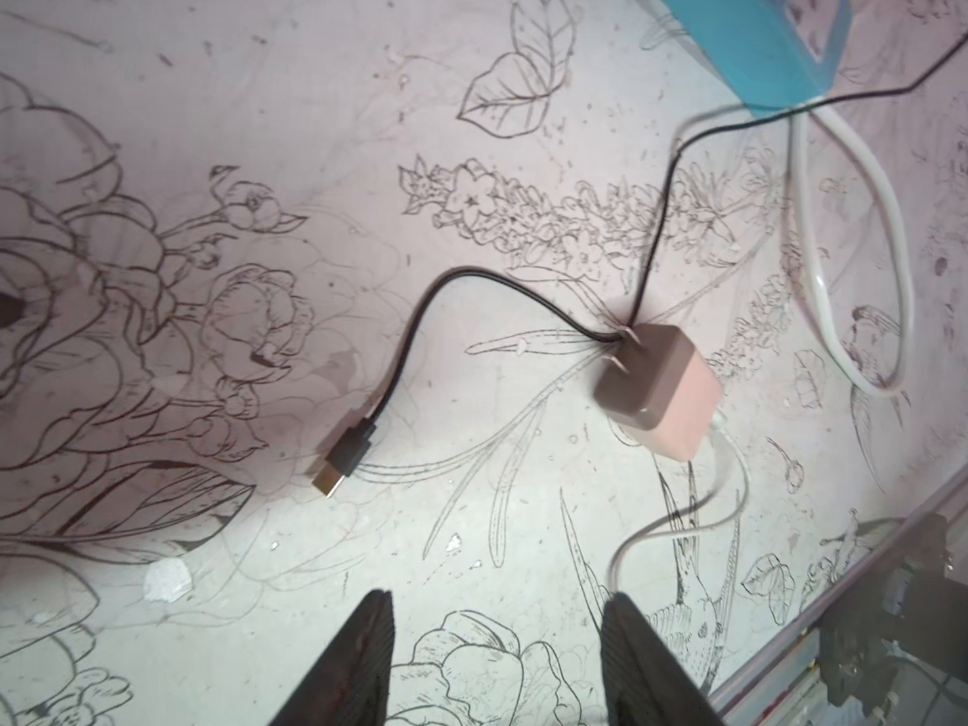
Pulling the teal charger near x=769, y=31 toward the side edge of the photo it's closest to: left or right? right
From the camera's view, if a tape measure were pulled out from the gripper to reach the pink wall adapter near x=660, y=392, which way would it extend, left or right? right
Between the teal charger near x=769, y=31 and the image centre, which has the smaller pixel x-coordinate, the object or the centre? the centre
